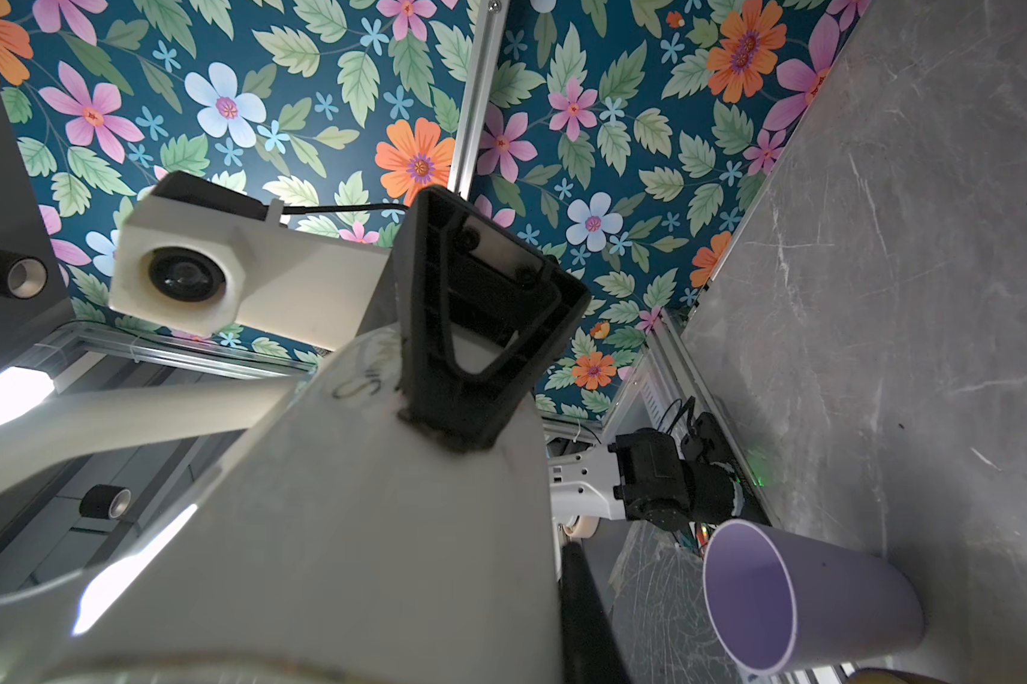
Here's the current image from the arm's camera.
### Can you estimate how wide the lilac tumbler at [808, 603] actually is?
I'd estimate 8.3 cm.

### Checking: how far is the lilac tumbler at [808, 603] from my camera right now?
Maybe 24.8 cm.

